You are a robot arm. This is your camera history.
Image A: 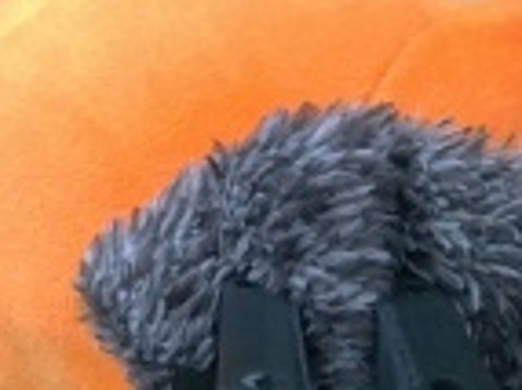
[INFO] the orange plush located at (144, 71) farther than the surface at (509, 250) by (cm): 4
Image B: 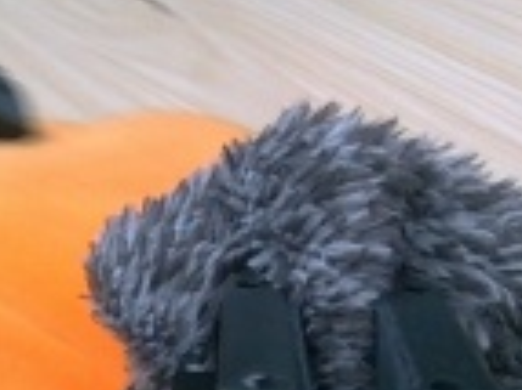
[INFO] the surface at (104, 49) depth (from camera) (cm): 39
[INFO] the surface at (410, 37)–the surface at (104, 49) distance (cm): 15
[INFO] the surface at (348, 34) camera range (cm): 36
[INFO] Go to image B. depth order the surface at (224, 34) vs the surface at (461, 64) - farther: surface at (224, 34)
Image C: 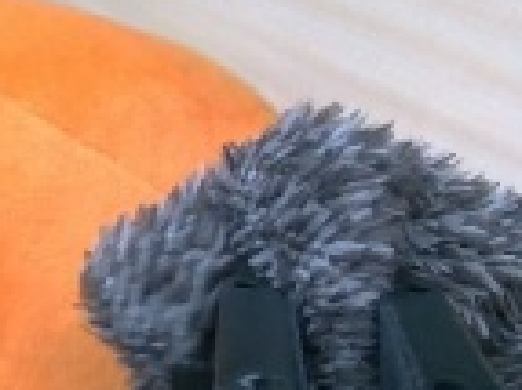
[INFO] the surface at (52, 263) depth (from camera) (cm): 13
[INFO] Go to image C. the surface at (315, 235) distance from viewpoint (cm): 11
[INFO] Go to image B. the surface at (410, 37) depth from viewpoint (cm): 35
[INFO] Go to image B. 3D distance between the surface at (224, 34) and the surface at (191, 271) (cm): 30
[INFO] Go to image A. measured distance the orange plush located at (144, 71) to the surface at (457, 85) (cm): 5
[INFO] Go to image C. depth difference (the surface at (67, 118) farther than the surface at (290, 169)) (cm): 3
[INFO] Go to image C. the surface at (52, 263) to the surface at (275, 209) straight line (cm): 4
